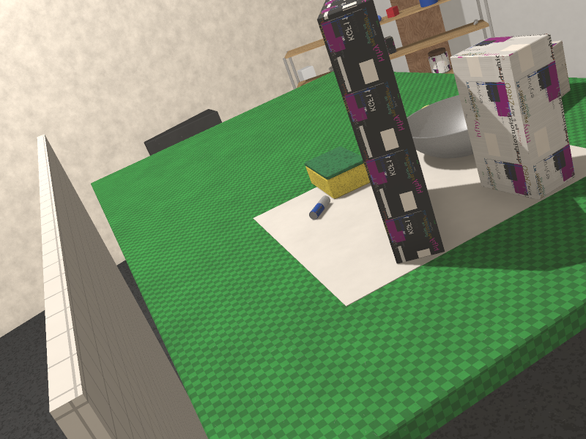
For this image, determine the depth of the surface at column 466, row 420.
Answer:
Close to 1471 millimeters.
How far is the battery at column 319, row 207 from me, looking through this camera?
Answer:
865 millimeters from the camera.
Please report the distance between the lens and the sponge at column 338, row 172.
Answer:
Roughly 889 millimeters.
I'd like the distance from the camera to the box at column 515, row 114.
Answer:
Maybe 652 millimeters.
